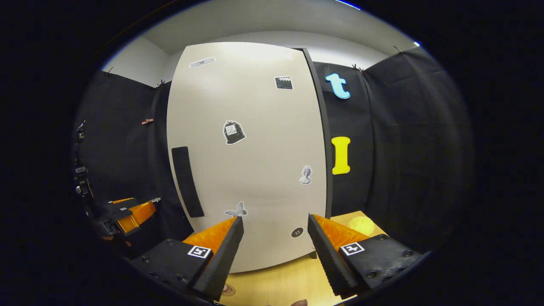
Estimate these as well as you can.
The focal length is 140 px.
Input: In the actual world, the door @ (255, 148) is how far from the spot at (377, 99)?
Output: 111.0 cm
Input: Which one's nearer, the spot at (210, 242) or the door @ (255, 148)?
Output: the spot at (210, 242)
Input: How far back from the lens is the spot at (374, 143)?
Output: 88.1 cm
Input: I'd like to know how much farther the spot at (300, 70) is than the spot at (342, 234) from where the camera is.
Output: 21.4 cm
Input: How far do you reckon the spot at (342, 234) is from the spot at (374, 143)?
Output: 111.9 cm
